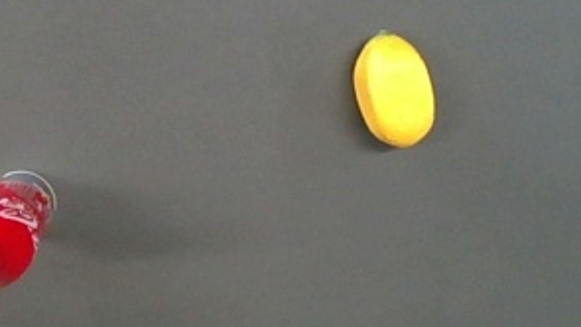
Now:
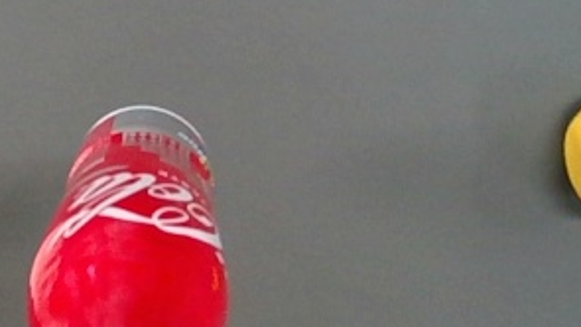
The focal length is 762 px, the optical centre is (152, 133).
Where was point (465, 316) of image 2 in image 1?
[288, 252]
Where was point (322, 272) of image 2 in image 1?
[152, 227]
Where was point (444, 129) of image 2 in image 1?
[242, 84]
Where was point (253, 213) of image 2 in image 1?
[81, 180]
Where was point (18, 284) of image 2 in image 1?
out of view
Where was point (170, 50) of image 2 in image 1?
out of view
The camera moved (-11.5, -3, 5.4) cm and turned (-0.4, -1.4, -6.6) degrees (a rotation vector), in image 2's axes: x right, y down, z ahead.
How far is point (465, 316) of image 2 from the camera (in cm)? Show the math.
In image 1: (288, 252)
Lens distortion: small
Corrected for the turn = (288, 252) rotated by (0.4, 1.4, 6.6) degrees = (293, 263)
Shift in x = 293 − 465 = -172 px
Pixels from centre = 293 − 152 = 141 px
Depth = (focal length × move right − pixels from centre × move ahead) ÷ shift = (762 × (-11.5) − 141 × 5.4) ÷ (-172) = (-8763 − 761.4) ÷ (-172) = -9524.4 ÷ (-172) = 55.4 cm
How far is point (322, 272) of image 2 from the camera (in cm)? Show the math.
In image 1: (152, 227)
Lens distortion: small
Corrected for the turn = (152, 227) rotated by (0.4, 1.4, 6.6) degrees = (160, 222)
Shift in x = 160 − 322 = -162 px
Pixels from centre = 160 − 152 = 8 px
Depth = (focal length × move right − pixels from centre × move ahead) ÷ shift = (762 × (-11.5) − 8 × 5.4) ÷ (-162) = (-8763 − 43.2) ÷ (-162) = -8806.2 ÷ (-162) = 54.4 cm
